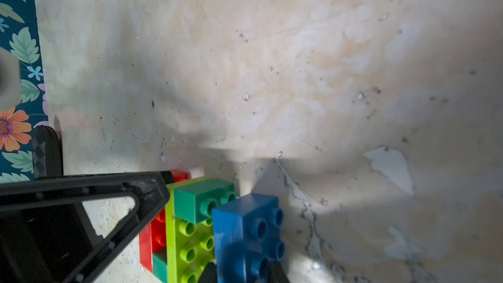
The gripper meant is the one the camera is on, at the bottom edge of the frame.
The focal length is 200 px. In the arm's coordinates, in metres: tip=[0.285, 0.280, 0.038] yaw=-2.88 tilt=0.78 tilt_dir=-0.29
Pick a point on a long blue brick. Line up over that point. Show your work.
Long blue brick: pixel (244, 225)
Going straight down, the gripper lands at: (237, 273)
Error right in the image ≈ 0.006 m
Error up in the image ≈ 0.024 m
Image right, in the arm's axes = (cos(yaw), sin(yaw)) = (cos(-2.88), sin(-2.88)) = (-0.966, -0.259)
Image up, in the arm's axes = (-sin(yaw), cos(yaw)) = (0.259, -0.966)
Move = error right × image right + error up × image up = 0.006 × (-0.966, -0.259) + 0.024 × (0.259, -0.966) = (0.000, -0.025) m
Goal = tip + move = (0.285, 0.280) + (0.000, -0.025) = (0.285, 0.255) m
Length of the move = √(0.000² + (-0.025)²) = 0.025 m
Lined up already (within 0.02 m)? 0.025 ≥ 0.02, so no
